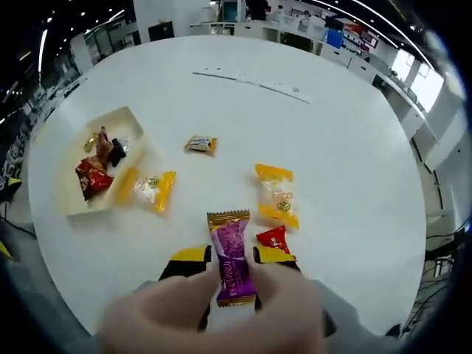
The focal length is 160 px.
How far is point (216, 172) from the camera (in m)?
0.19
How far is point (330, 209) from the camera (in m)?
0.17
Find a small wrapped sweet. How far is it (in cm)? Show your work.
Pixel: (199, 144)
Edges: (188, 141), (216, 147)
Span in pixels = √((216 − 188)² + (147 − 141)²) = 29 px
Real span ≈ 3.7 cm
Distance = focal length × real span / span in pixels = 160 × 3.7 / 29 = 20.4 cm
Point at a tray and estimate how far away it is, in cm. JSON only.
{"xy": [124, 125], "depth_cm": 21.2}
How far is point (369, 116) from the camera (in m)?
0.31
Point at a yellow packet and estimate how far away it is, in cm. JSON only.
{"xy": [150, 189], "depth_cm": 15.3}
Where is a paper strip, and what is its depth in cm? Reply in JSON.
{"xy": [251, 80], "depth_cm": 31.2}
